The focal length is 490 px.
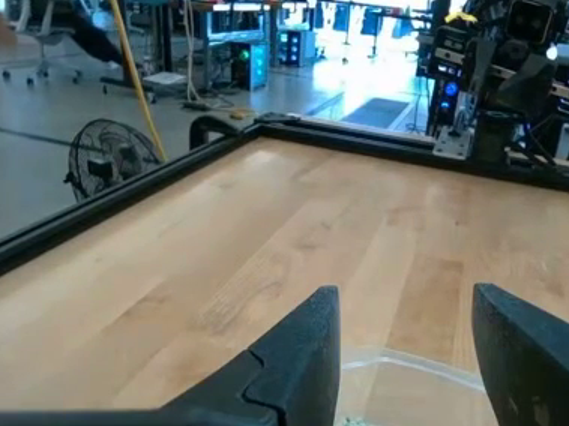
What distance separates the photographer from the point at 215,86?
563.3 centimetres

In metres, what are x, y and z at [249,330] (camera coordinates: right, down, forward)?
(-0.024, 0.087, 0.366)

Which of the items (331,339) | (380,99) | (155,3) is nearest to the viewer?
(331,339)

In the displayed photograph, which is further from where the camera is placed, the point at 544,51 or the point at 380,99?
the point at 380,99

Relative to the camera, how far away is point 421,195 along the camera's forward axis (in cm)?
62.7

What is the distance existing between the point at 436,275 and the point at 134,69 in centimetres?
110.7

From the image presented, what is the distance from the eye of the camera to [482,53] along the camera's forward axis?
50.5cm

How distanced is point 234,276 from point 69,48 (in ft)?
21.45

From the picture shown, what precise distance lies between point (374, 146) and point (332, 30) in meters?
4.72

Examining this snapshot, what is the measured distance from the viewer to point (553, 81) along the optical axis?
19.23 inches

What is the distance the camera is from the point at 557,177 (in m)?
0.67

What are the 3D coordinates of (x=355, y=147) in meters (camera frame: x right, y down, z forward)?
(0.116, -0.106, 0.783)

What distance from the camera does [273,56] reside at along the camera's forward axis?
5397mm

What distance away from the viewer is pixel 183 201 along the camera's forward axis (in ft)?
1.89

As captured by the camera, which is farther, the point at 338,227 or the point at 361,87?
the point at 361,87

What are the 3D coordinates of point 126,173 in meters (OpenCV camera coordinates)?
(-0.599, -0.154, 1.992)

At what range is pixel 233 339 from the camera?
0.36 metres

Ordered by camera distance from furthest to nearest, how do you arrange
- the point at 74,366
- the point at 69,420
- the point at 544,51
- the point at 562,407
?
the point at 544,51
the point at 74,366
the point at 562,407
the point at 69,420

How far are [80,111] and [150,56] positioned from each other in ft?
4.87

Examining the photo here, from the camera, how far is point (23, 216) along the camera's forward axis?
2.73 meters

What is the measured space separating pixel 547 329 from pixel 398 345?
0.29 metres

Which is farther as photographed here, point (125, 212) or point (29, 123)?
point (29, 123)

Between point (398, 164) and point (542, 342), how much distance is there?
694 mm
